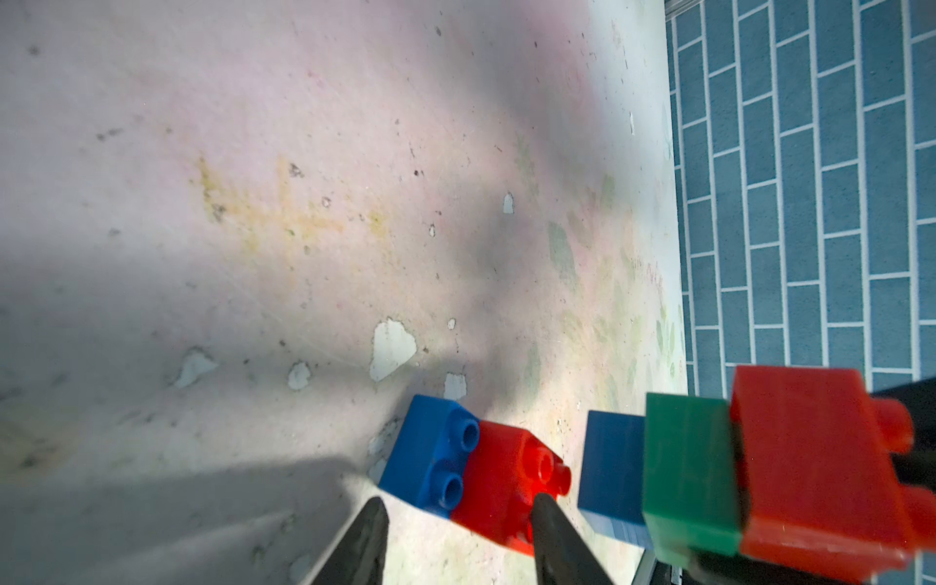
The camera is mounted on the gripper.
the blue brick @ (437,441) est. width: 2.3 cm
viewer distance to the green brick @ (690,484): 8.2 cm
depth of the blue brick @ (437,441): 10.1 cm
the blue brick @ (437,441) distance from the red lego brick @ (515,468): 2.5 cm
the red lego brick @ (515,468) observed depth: 9.9 cm
